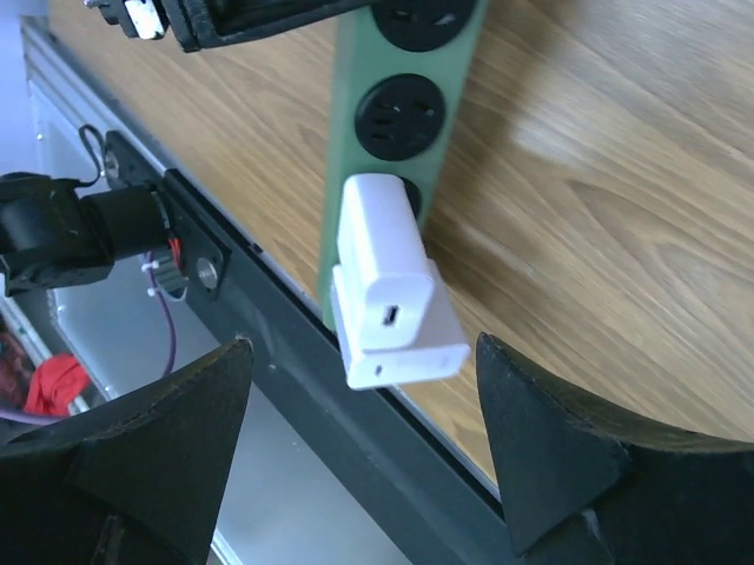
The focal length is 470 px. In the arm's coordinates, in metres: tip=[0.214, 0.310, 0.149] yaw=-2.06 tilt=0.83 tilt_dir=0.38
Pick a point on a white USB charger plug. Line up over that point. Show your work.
White USB charger plug: at (398, 330)
Where the gripper would land: (418, 314)
Error right in the image ≈ -0.008 m
Error up in the image ≈ -0.009 m
Image right, in the arm's axes = (cos(yaw), sin(yaw)) = (cos(-2.06), sin(-2.06)) = (-0.470, -0.883)
Image up, in the arm's axes = (-sin(yaw), cos(yaw)) = (0.883, -0.470)
Move = error right * image right + error up * image up = -0.008 * (-0.470, -0.883) + (-0.009) * (0.883, -0.470) = (-0.004, 0.011) m
New position = tip + move = (0.214, 0.310) + (-0.004, 0.011) = (0.210, 0.321) m
Distance to move = sqrt((-0.004)^2 + 0.011^2) = 0.012 m
Already lined up (within 0.02 m)? 0.012 < 0.02, so yes
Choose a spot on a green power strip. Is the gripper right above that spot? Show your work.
Green power strip: at (368, 58)
Where the gripper would land: (418, 314)
Error right in the image ≈ -0.025 m
Error up in the image ≈ 0.087 m
Image right, in the arm's axes = (cos(yaw), sin(yaw)) = (cos(-2.06), sin(-2.06)) = (-0.470, -0.883)
Image up, in the arm's axes = (-sin(yaw), cos(yaw)) = (0.883, -0.470)
Move = error right * image right + error up * image up = -0.025 * (-0.470, -0.883) + 0.087 * (0.883, -0.470) = (0.089, -0.019) m
New position = tip + move = (0.214, 0.310) + (0.089, -0.019) = (0.303, 0.291) m
Distance to move = sqrt(0.089^2 + (-0.019)^2) = 0.091 m
Lined up (within 0.02 m)? 0.091 >= 0.02, so no
